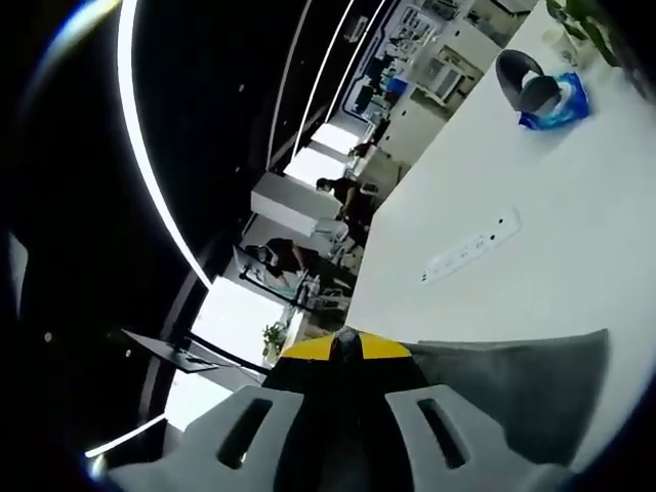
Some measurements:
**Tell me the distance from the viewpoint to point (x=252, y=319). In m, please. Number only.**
4.03

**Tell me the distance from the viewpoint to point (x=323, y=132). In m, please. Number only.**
5.69

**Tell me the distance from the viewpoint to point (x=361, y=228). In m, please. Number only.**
2.90

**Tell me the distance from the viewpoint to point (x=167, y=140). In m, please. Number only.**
1.60

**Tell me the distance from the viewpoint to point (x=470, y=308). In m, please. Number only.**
0.29

